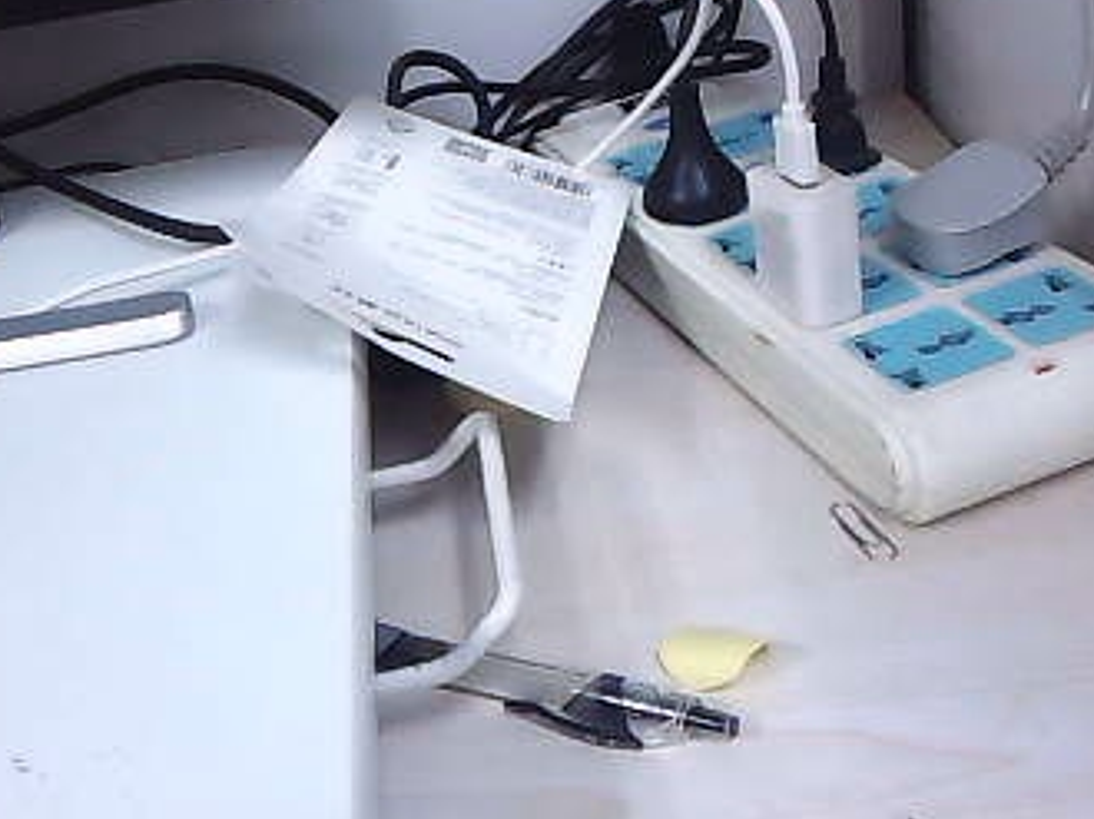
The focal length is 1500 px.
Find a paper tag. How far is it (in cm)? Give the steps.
Location: (452, 247)
Edges: (267, 199), (596, 302)
Size in pixels = √((596 - 267)² + (302 - 199)²) = 345 px
True size ≈ 10.3 cm
Depth = focal length × true size / size in pixels = 1500 × 10.3 / 345 = 44.8 cm
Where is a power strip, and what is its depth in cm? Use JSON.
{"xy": [982, 386], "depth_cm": 39.7}
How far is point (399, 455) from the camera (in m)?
0.446
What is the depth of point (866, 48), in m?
0.651
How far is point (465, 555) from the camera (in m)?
0.420
